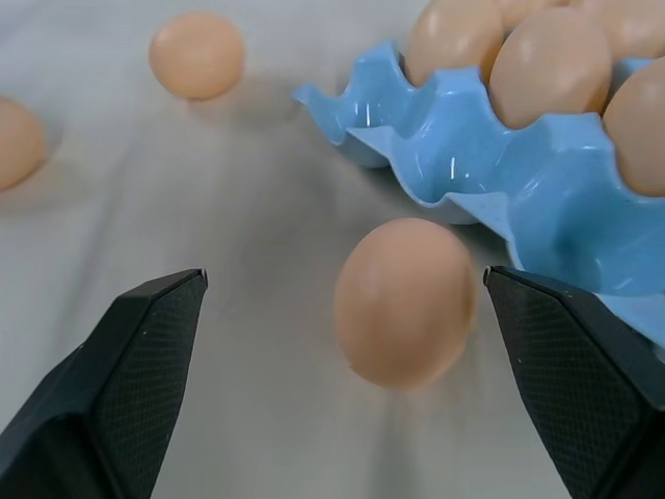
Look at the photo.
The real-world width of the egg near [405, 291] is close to 1.4 in.
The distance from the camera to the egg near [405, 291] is 3.9 in.
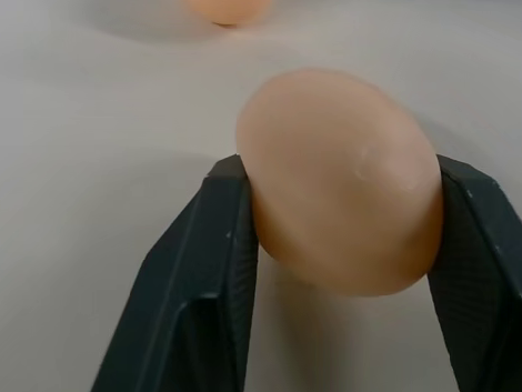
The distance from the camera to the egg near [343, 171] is 3.0 in.
